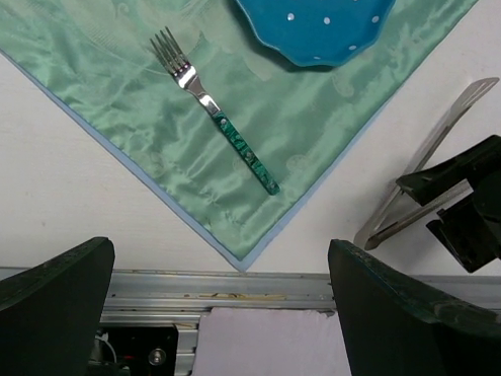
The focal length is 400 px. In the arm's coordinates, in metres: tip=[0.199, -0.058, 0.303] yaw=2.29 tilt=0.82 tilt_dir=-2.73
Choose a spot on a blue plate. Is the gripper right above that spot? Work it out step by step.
Blue plate: at (318, 9)
Where the gripper would land: (146, 188)
Error right in the picture ≈ 0.190 m
Error up in the picture ≈ 0.195 m
Picture right, in the arm's axes = (cos(yaw), sin(yaw)) = (cos(2.29), sin(2.29)) = (-0.659, 0.752)
Picture up, in the arm's axes = (-sin(yaw), cos(yaw)) = (-0.752, -0.659)
Move = error right * picture right + error up * picture up = 0.190 * (-0.659, 0.752) + 0.195 * (-0.752, -0.659) = (-0.272, 0.014) m
Goal = tip + move = (0.199, -0.058) + (-0.272, 0.014) = (-0.073, -0.044) m
Length of the move = sqrt((-0.272)^2 + 0.014^2) = 0.272 m
Lined up (within 0.02 m)? 0.272 >= 0.02, so no
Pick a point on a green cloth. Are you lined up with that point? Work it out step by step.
Green cloth: at (75, 19)
Where the gripper would land: (146, 188)
Error right in the picture ≈ -0.063 m
Error up in the picture ≈ 0.164 m
Picture right, in the arm's axes = (cos(yaw), sin(yaw)) = (cos(2.29), sin(2.29)) = (-0.659, 0.752)
Picture up, in the arm's axes = (-sin(yaw), cos(yaw)) = (-0.752, -0.659)
Move = error right * picture right + error up * picture up = -0.063 * (-0.659, 0.752) + 0.164 * (-0.752, -0.659) = (-0.082, -0.155) m
Goal = tip + move = (0.199, -0.058) + (-0.082, -0.155) = (0.117, -0.213) m
Length of the move = sqrt((-0.082)^2 + (-0.155)^2) = 0.175 m
Lined up (within 0.02 m)? 0.175 >= 0.02, so no
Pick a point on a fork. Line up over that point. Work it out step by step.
Fork: at (170, 55)
Where the gripper would land: (146, 188)
Error right in the picture ≈ 0.027 m
Error up in the picture ≈ 0.137 m
Picture right, in the arm's axes = (cos(yaw), sin(yaw)) = (cos(2.29), sin(2.29)) = (-0.659, 0.752)
Picture up, in the arm's axes = (-sin(yaw), cos(yaw)) = (-0.752, -0.659)
Move = error right * picture right + error up * picture up = 0.027 * (-0.659, 0.752) + 0.137 * (-0.752, -0.659) = (-0.121, -0.070) m
Goal = tip + move = (0.199, -0.058) + (-0.121, -0.070) = (0.078, -0.128) m
Length of the move = sqrt((-0.121)^2 + (-0.070)^2) = 0.140 m
Already lined up (within 0.02 m)? 0.140 >= 0.02, so no
